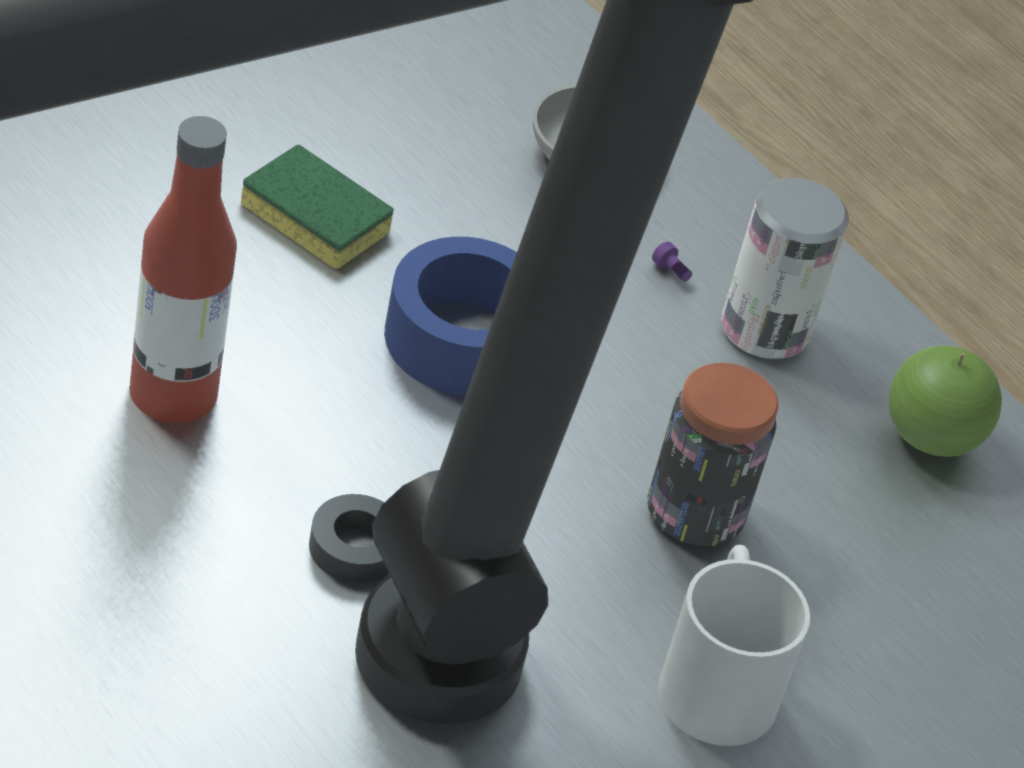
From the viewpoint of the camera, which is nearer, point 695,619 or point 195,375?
point 695,619

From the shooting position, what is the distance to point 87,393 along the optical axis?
6.284 feet

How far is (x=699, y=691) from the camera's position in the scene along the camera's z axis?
1.765 metres

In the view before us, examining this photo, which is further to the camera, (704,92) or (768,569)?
(704,92)

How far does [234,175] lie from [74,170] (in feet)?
0.380

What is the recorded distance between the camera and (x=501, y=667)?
5.780 ft

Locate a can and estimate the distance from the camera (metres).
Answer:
(784,267), 1.979 metres

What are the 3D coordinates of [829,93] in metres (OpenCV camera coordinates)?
(0.383, -0.351, 3.451)

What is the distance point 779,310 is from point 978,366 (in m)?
0.144

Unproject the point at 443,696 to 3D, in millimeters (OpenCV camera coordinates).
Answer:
(-42, 191, 1744)

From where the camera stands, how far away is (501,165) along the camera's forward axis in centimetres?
214.7

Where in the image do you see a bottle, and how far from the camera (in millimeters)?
(185, 284), 1819 millimeters

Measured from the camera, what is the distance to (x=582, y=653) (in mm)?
1826

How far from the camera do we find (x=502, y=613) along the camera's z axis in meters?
1.714

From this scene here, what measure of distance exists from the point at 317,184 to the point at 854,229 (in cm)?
133.1

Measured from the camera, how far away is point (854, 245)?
3.262 metres

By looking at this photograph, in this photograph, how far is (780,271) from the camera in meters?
1.982

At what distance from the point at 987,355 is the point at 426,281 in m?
1.306
